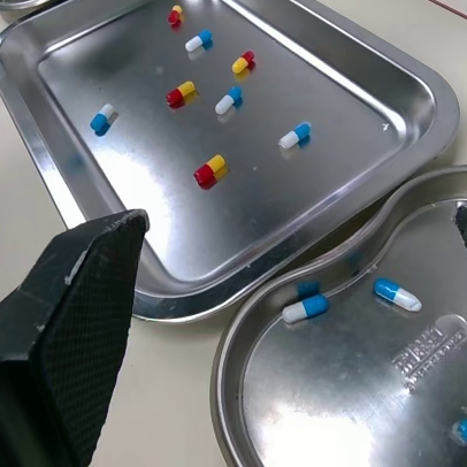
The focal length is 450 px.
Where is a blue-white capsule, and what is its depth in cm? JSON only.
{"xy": [311, 306], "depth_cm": 19.6}
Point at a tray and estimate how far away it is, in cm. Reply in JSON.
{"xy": [380, 110], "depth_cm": 27.0}
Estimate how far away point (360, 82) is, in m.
0.282
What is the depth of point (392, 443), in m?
0.166
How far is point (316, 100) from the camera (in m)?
0.285
